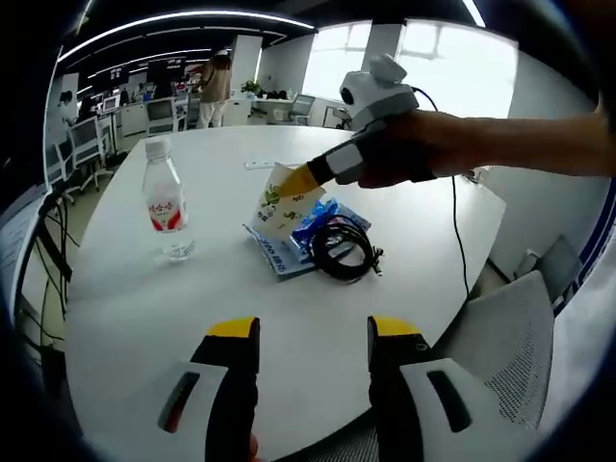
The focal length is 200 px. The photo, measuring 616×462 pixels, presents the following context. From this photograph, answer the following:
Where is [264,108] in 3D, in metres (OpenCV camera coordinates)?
(-1.354, -3.265, 4.682)

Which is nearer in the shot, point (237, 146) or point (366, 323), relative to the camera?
point (366, 323)

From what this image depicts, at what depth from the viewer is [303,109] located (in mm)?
2861

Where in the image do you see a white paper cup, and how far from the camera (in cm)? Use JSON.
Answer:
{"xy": [279, 202], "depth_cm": 22.1}

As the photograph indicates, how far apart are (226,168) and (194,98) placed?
238.1 cm

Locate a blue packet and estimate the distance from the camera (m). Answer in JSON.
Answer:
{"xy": [323, 217], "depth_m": 0.339}

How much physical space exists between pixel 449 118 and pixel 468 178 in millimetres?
1615

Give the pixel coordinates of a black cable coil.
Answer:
(343, 252)

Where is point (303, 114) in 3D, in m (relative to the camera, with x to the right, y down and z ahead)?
(-0.169, -1.818, 2.848)

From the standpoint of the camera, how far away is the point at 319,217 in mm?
334

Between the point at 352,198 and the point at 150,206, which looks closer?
the point at 150,206

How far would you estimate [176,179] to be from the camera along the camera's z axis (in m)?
0.195

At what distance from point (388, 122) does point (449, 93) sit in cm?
273.5

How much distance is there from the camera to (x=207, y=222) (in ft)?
1.076

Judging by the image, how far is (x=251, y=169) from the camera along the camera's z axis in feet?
1.710

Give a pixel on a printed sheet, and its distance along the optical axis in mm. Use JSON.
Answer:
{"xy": [274, 256], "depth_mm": 281}

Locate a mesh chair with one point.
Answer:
[500, 346]

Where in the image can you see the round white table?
(144, 308)

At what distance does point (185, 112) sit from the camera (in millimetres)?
2032

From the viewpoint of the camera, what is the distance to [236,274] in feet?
0.853

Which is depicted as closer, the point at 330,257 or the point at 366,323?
the point at 366,323

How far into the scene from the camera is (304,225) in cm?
31.8
